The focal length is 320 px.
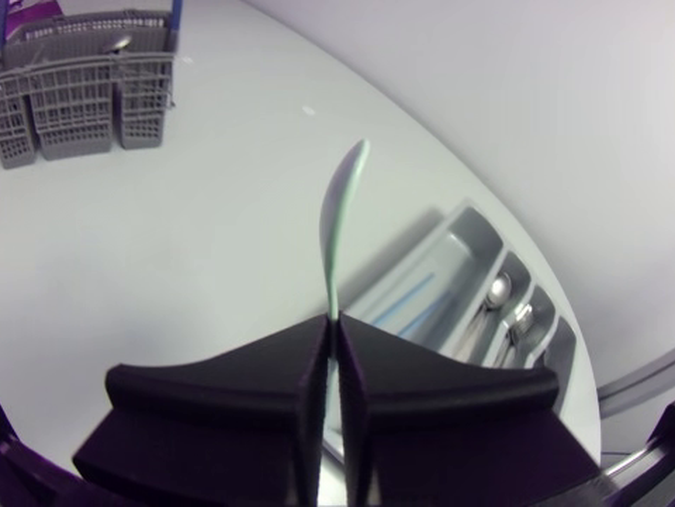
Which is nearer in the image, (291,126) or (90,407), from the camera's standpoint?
(90,407)

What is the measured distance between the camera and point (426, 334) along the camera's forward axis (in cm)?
32.7

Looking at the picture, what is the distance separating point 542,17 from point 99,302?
0.762 meters

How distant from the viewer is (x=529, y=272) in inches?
15.57

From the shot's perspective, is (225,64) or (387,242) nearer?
(387,242)

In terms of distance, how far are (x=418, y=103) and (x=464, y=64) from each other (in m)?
0.142

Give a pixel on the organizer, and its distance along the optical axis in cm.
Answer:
(464, 261), 43.4 cm

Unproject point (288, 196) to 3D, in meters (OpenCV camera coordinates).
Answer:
(-0.055, -0.065, 0.357)

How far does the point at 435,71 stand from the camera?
571mm

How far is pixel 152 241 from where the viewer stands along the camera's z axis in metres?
0.255

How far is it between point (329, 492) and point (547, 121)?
2.192 ft

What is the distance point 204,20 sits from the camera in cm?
54.6

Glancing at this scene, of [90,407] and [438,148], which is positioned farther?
[438,148]

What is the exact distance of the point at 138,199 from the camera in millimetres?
268

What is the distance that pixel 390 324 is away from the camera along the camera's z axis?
1.048 feet

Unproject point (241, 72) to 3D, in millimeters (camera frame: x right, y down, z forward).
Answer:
(-166, -307, 467)

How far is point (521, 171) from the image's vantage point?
0.571 meters

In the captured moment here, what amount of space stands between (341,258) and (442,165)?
34.6cm
